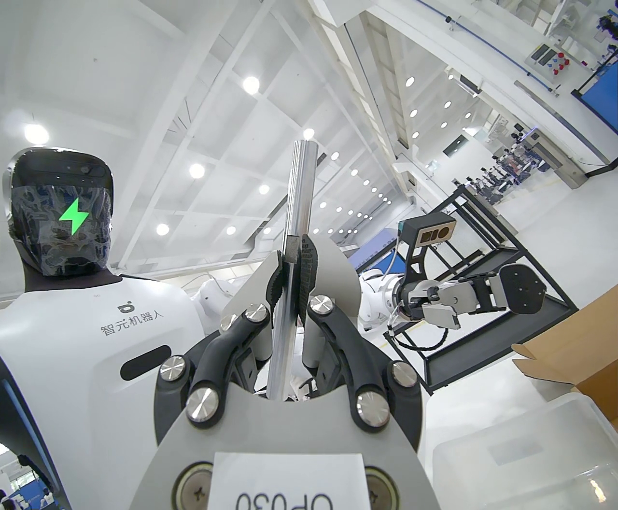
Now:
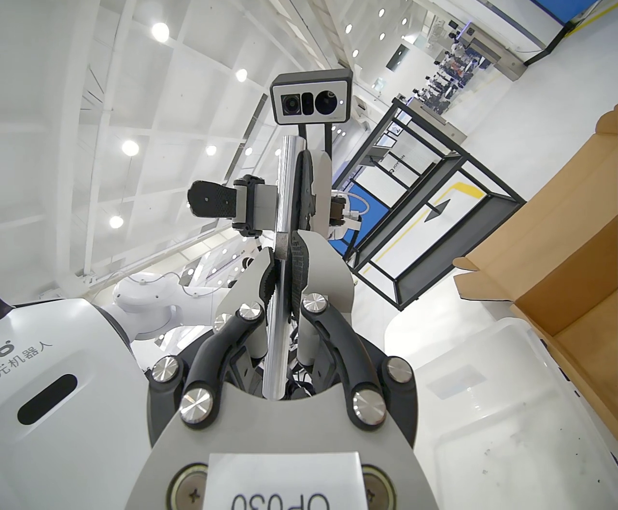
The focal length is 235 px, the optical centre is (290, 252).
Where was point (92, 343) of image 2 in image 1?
[192, 324]
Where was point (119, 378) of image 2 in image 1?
hidden
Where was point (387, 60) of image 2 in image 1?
[445, 146]
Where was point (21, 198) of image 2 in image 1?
hidden
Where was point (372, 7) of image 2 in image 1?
[439, 98]
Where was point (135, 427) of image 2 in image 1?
hidden
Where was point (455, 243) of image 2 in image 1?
[496, 334]
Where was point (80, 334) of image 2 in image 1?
[184, 313]
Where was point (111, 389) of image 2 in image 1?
hidden
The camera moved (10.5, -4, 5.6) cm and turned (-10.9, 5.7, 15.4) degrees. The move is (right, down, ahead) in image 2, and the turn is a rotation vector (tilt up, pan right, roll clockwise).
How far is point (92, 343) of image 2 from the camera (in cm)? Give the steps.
In image 1: (192, 324)
Lens distortion: small
Without the rotation = (192, 324) rotated by (10.9, -5.7, -15.4) degrees = (186, 306)
Shift in x = 186 - 92 = 94 px
Pixels from centre = 186 - 290 = -104 px
Depth = (focal length × move right - pixels from centre × move ahead) / shift = (235 × 10.5 - (-104) × 5.6) / 94 = (2467.5 - (-582.4)) / 94 = 3049.9 / 94 = 32.4 cm
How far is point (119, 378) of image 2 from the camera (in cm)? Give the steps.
In image 1: hidden, so can't triangulate
Depth ≈ 32.8 cm
